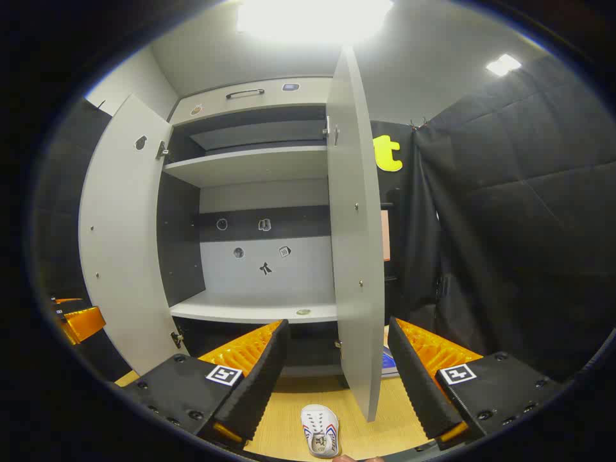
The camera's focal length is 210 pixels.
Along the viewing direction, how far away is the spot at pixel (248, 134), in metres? 0.635
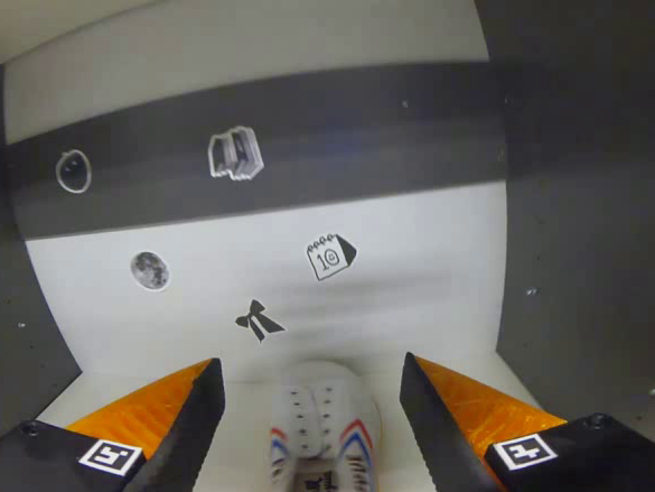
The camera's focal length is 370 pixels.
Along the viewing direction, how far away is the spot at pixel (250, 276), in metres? 0.294
